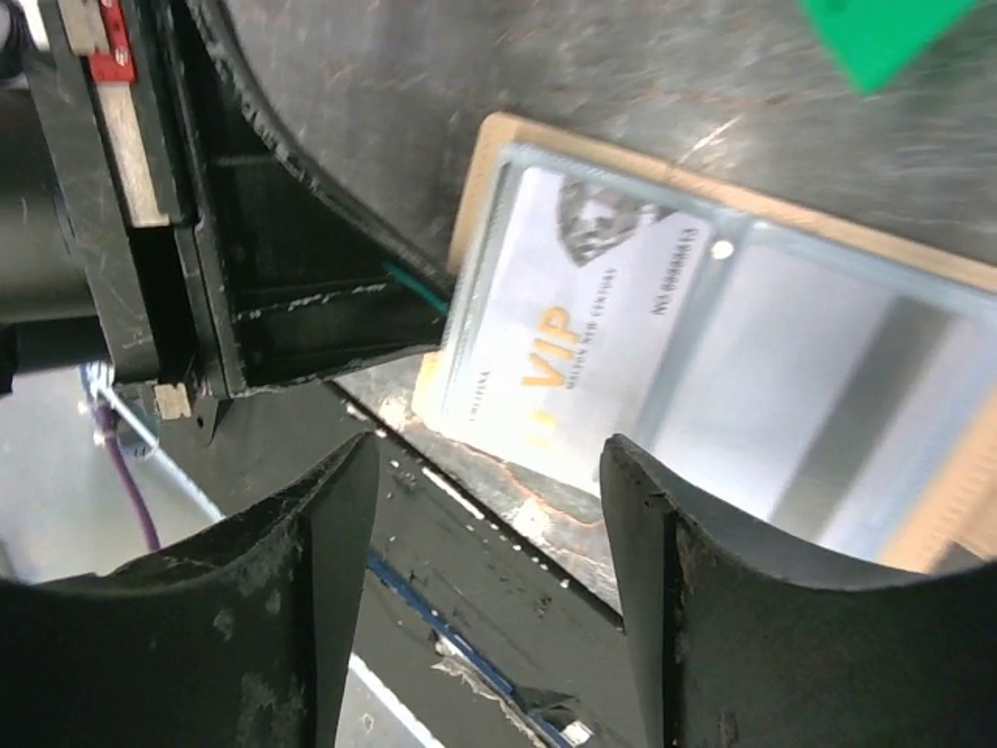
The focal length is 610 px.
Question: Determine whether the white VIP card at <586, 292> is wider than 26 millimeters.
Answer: yep

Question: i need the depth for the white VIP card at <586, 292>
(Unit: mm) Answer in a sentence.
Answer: The white VIP card at <586, 292> appears at a camera distance of 176 millimeters.

